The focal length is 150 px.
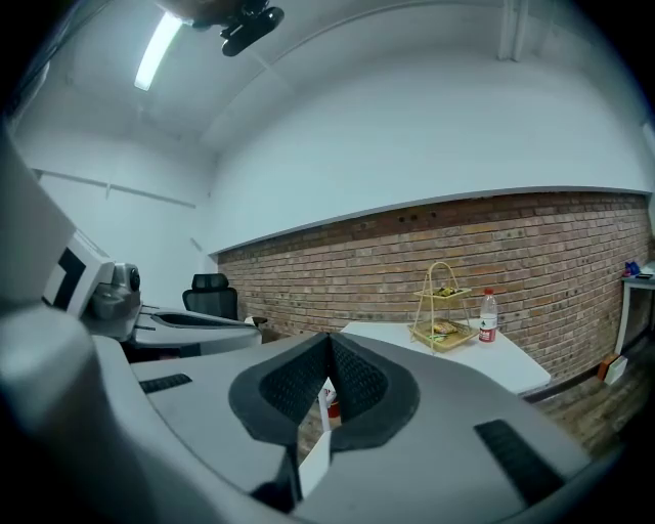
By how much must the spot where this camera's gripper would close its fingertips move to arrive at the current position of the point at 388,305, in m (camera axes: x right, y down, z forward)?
(0.355, 0.219, 0.772)

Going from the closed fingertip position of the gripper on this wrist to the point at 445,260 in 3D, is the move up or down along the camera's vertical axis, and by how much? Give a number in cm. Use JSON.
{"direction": "up", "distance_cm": 5.0}

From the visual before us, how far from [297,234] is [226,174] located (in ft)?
4.961

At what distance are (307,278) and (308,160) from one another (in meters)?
0.898

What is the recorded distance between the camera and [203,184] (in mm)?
1778

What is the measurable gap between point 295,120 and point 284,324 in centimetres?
187.3

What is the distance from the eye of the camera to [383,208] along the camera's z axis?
32.19 inches

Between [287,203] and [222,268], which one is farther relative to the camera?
[222,268]

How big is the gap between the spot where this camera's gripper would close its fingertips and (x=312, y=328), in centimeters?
111.3

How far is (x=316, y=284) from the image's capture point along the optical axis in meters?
1.113

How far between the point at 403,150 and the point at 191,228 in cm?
246.9

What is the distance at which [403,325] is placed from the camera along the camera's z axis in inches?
30.76

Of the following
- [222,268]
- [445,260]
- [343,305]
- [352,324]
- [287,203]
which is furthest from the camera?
[222,268]

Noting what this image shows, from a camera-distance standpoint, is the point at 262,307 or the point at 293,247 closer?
the point at 293,247

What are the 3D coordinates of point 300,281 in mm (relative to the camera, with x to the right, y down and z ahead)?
(-229, 170, 1182)

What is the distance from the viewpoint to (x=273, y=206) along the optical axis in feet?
3.899

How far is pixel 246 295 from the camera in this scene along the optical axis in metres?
1.514

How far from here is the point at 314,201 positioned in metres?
1.004

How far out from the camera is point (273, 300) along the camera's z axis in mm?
1313

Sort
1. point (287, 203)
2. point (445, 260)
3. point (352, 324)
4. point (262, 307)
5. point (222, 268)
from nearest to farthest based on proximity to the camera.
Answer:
point (445, 260), point (352, 324), point (287, 203), point (262, 307), point (222, 268)

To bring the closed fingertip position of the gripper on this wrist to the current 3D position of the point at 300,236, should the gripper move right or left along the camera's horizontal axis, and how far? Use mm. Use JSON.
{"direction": "left", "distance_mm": 226}

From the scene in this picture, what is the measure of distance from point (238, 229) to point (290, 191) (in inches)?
28.07

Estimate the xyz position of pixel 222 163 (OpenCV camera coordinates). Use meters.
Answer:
(-1.581, -1.424, 1.806)

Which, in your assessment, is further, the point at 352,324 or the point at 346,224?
the point at 346,224

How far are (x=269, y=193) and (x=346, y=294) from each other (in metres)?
1.030

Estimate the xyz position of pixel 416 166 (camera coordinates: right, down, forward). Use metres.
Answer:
(0.466, -0.509, 0.709)

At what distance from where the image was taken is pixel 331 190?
94.8cm
